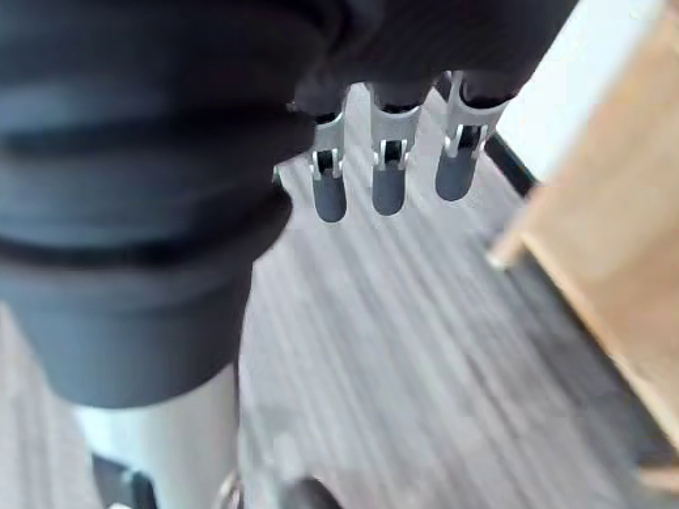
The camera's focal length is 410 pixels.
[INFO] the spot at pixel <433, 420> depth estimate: 678 millimeters
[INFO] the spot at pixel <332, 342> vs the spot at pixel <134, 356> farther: the spot at pixel <332, 342>
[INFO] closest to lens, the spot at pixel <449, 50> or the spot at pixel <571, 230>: the spot at pixel <449, 50>
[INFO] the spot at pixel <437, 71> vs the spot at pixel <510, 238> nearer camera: the spot at pixel <437, 71>
